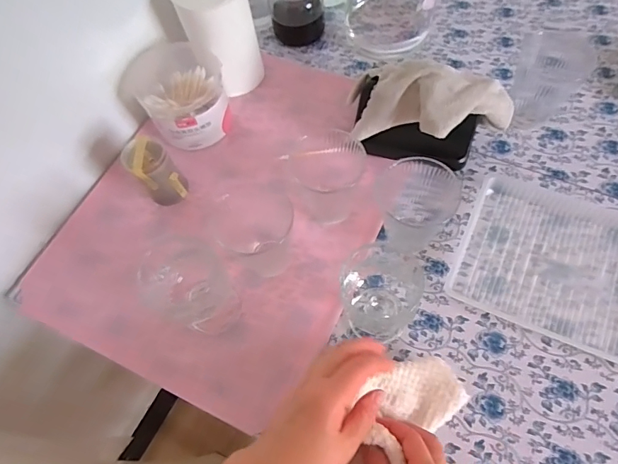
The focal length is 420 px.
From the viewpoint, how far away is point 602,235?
0.445 m

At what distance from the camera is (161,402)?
86.4 centimetres

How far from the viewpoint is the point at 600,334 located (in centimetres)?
39.6

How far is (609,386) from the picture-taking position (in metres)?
0.378

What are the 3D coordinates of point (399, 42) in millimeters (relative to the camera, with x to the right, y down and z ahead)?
(128, -265, 601)

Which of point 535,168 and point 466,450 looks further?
point 535,168

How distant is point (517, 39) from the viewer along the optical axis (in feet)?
1.960

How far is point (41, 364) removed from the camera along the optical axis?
591mm

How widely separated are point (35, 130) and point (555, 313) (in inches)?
22.95

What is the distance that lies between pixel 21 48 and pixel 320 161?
1.042 ft

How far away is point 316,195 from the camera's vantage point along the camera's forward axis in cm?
49.8

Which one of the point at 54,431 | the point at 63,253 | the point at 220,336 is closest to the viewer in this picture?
the point at 220,336

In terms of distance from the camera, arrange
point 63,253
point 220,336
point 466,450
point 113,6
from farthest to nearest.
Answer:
point 113,6 > point 63,253 > point 220,336 > point 466,450

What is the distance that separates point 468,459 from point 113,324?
1.214ft

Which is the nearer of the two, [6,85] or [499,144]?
[6,85]

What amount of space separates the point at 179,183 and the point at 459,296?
0.339m

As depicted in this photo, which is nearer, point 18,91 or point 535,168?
point 18,91

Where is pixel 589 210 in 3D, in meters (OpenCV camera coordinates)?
(0.314, -0.024, 0.460)

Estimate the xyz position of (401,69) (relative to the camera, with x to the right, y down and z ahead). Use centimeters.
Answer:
(9.7, -16.8, 44.6)

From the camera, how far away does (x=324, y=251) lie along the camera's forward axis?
466 mm

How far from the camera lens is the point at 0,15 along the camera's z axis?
397 mm

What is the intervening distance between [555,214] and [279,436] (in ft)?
1.254

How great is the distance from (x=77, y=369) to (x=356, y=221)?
1.646 ft
